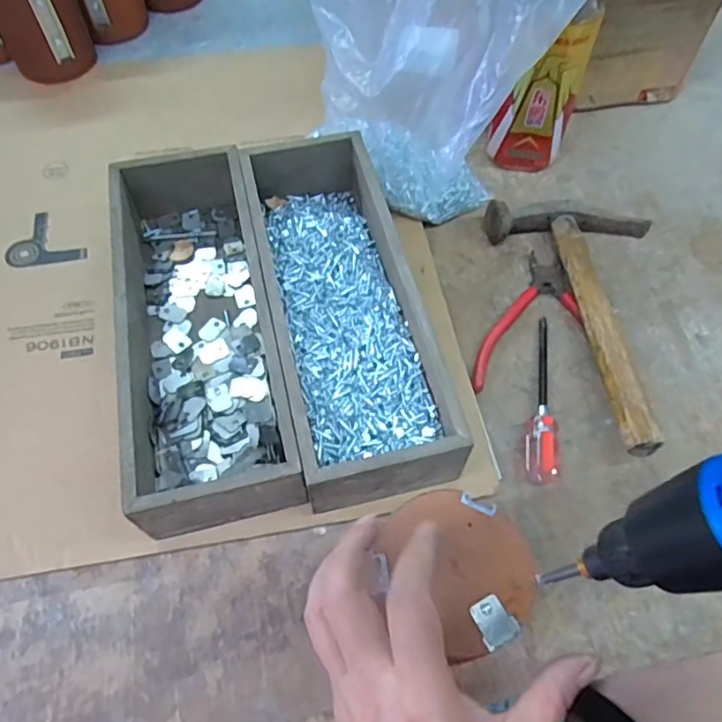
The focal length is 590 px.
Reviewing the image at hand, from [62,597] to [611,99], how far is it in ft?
2.10

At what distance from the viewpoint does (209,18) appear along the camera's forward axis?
0.67 metres

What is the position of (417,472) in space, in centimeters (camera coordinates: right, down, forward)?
(3.4, 6.7, 35.6)

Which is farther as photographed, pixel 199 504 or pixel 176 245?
pixel 176 245

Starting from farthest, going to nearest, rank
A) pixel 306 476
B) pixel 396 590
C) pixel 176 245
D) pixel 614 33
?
pixel 614 33
pixel 176 245
pixel 306 476
pixel 396 590

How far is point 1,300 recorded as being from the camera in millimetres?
467

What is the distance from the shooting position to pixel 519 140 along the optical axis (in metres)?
0.54

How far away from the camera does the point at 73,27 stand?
0.58 metres

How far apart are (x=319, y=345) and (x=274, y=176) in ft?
0.53

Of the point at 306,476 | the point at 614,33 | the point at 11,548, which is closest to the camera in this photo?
the point at 306,476

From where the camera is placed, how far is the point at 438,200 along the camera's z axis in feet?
1.66

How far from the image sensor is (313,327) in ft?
1.41

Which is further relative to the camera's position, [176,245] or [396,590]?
[176,245]

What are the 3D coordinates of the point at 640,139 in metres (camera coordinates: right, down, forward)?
(0.277, -0.219, 0.588)

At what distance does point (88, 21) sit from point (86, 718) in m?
0.63

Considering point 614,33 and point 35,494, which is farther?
point 614,33

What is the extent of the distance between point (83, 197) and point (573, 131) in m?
0.47

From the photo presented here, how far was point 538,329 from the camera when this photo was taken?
0.47 m

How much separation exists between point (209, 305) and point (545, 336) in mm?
263

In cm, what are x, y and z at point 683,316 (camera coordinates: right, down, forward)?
(26.3, -3.6, 48.3)

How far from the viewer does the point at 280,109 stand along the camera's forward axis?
0.58 metres

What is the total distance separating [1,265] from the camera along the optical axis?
0.49 metres

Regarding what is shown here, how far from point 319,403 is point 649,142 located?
442mm
